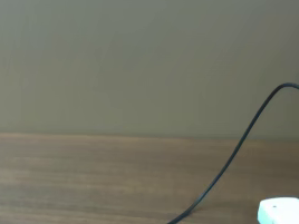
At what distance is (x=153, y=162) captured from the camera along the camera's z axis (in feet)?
1.774

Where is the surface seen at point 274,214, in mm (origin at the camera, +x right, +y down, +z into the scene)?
(123, 102, 361)

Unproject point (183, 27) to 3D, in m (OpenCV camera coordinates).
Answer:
(0.050, -0.128, 0.569)

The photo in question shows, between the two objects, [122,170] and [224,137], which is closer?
[122,170]

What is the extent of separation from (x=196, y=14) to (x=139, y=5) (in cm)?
8.8

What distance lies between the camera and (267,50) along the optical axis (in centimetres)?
57.0

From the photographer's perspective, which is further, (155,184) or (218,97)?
(218,97)

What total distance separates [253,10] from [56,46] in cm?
31.0

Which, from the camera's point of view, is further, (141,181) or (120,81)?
(120,81)

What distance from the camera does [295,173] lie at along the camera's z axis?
0.506m

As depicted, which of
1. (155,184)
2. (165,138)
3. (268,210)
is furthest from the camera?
(165,138)

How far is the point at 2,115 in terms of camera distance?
65.5cm

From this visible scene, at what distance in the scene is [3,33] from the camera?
23.58 inches

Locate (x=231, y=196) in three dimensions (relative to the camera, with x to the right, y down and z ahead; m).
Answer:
(0.101, 0.106, 0.452)

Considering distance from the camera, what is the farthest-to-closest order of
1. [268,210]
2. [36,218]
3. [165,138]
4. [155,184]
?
[165,138] > [155,184] > [36,218] > [268,210]

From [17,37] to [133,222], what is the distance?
1.236 ft

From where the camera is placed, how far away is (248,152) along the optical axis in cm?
57.1

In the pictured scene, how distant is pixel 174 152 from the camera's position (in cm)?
57.3

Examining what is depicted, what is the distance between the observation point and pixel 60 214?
0.417 metres

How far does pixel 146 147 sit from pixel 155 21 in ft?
0.646

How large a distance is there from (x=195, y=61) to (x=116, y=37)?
131 mm

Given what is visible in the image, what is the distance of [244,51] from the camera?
57.3 centimetres

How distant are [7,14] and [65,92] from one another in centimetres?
15.5
